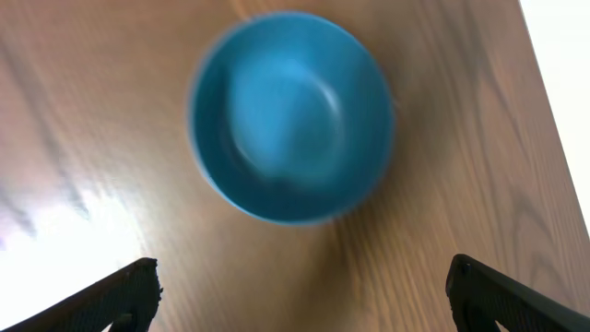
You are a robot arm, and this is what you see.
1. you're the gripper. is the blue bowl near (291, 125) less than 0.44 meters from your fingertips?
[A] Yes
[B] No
[A]
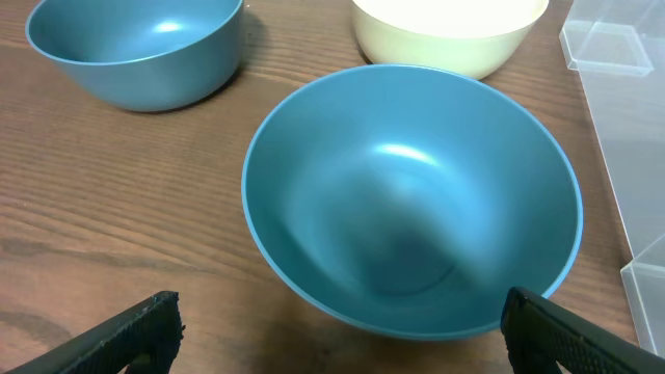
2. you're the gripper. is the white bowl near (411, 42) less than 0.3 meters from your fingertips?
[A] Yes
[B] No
[A]
